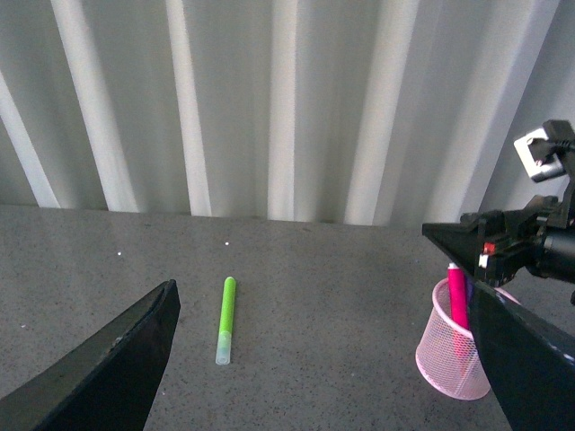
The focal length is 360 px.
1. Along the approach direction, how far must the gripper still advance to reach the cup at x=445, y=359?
Still 16.6 centimetres.
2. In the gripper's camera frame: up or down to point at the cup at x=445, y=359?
Down from the camera's view.
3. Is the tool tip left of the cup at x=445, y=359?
Yes.
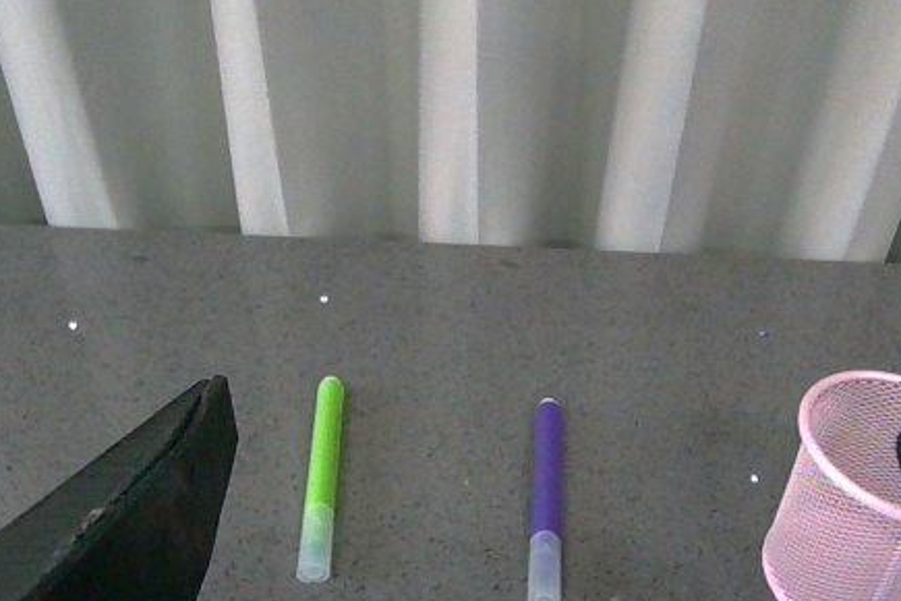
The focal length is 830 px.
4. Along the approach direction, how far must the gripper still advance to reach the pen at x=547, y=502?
Still 22.9 centimetres.
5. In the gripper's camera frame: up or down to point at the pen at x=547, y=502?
Down from the camera's view.
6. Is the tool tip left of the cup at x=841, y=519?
Yes.
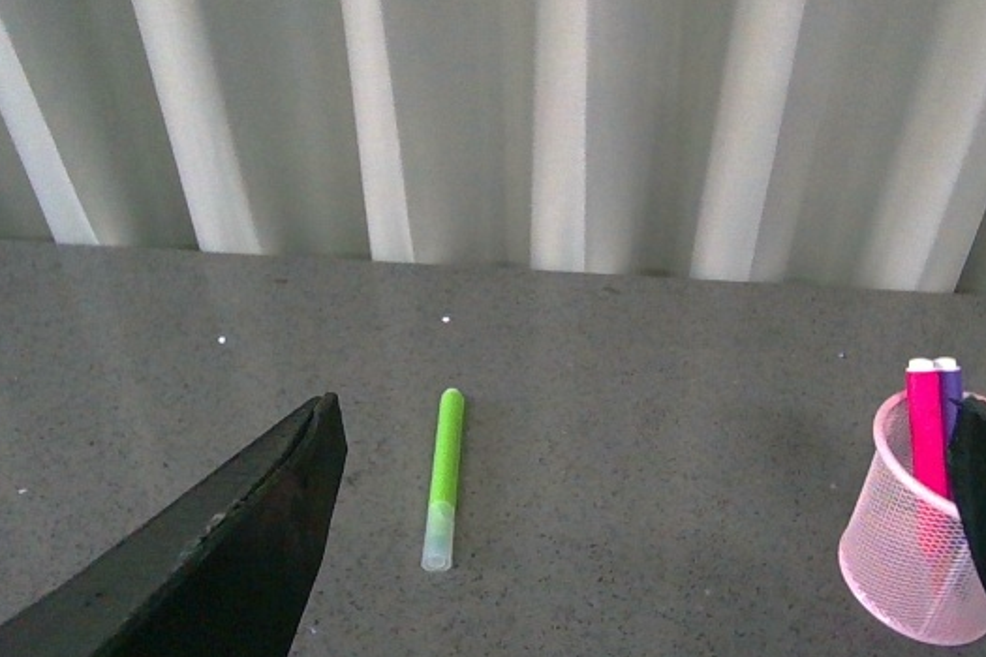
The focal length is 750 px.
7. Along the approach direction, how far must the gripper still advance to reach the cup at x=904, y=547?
Still 16.7 centimetres.
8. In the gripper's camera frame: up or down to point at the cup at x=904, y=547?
Down from the camera's view.
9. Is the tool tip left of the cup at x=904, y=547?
Yes.
